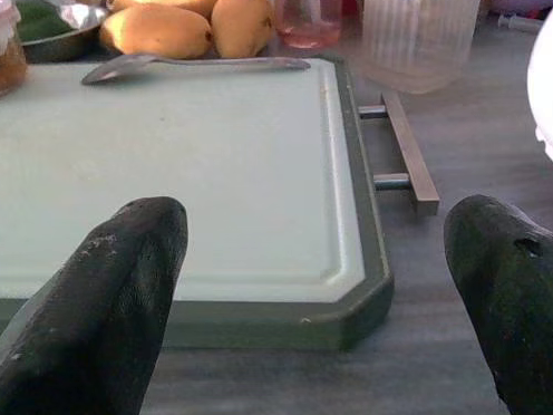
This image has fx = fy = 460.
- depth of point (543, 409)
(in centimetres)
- About 6.6 centimetres.
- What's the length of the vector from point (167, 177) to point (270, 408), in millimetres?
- About 132 millimetres.
